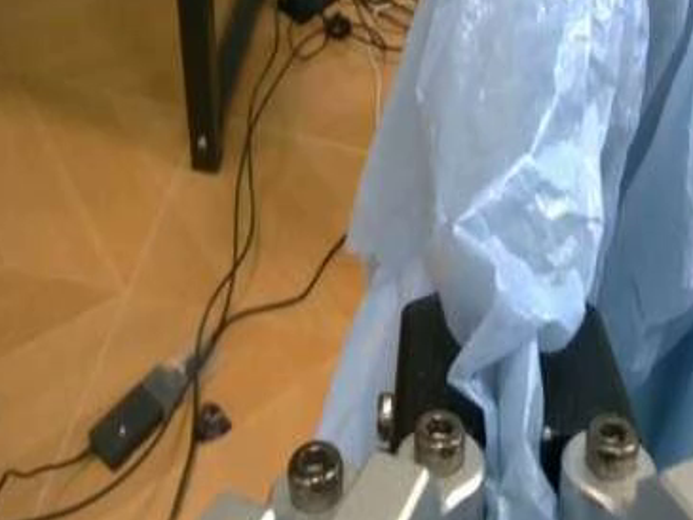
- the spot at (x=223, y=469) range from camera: 954 millimeters
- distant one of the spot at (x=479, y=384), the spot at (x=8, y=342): the spot at (x=8, y=342)
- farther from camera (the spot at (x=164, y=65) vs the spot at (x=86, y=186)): the spot at (x=164, y=65)
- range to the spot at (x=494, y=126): 106 millimeters
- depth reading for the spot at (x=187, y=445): 972 millimeters
